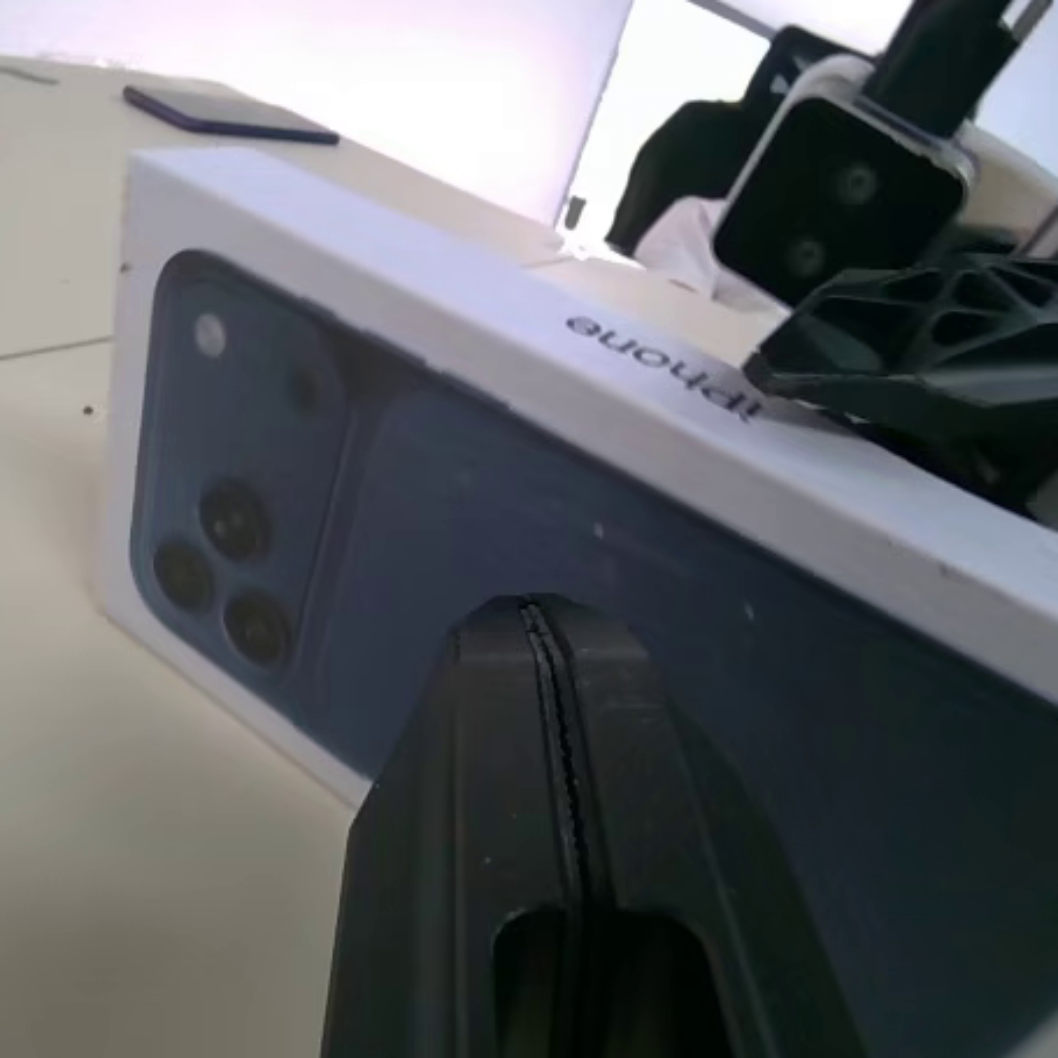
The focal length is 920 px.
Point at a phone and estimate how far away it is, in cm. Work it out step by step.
Position in the image: (212, 115)
Endpoints: (126, 101), (336, 133)
Size in pixels = √((336 - 126)² + (133 - 101)²) = 212 px
Physical size ≈ 16.4 cm
Distance = focal length × physical size / size in pixels = 920 × 16.4 / 212 = 71.2 cm
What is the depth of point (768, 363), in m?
0.13
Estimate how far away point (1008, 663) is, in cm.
10.2
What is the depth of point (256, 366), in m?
0.15
